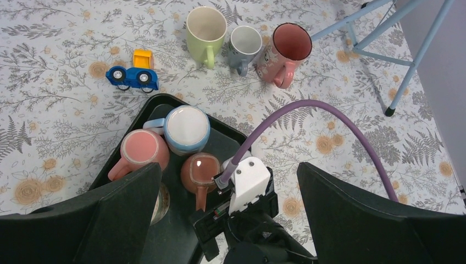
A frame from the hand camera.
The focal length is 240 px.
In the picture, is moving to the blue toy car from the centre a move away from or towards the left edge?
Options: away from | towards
towards
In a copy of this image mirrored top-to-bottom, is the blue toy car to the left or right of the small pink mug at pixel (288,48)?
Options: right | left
left
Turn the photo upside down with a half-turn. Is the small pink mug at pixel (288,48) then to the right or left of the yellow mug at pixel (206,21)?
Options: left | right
left
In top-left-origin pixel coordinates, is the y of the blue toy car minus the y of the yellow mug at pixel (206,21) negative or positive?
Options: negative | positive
positive
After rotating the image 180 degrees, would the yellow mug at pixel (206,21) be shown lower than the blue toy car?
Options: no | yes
yes
